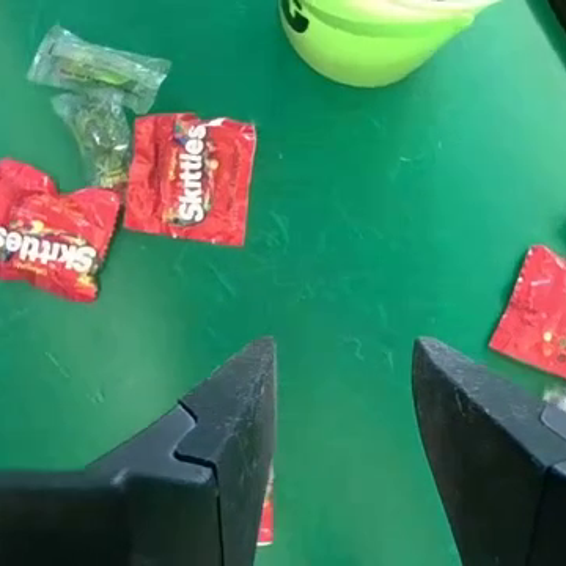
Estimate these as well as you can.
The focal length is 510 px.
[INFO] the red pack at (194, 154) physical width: 7.2cm
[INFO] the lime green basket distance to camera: 27.3cm
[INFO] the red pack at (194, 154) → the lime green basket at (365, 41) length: 11.9cm
